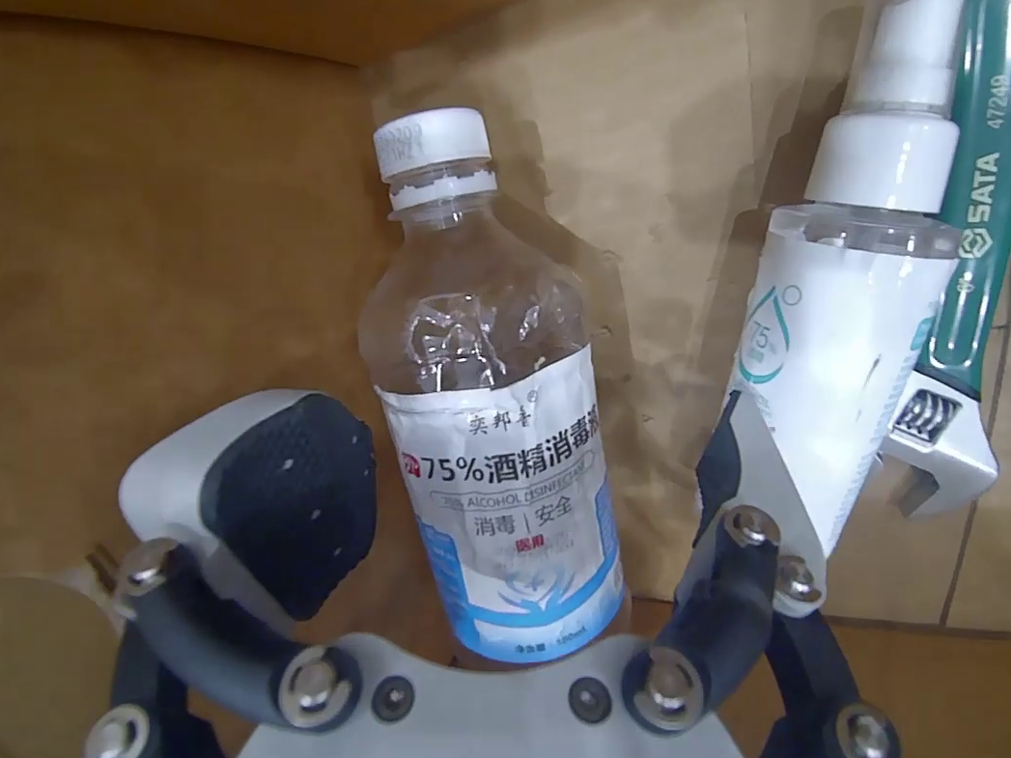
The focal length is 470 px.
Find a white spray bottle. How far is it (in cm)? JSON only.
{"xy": [854, 271], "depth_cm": 9.7}
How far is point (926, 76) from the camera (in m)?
0.088
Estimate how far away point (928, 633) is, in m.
0.149
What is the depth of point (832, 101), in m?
0.112
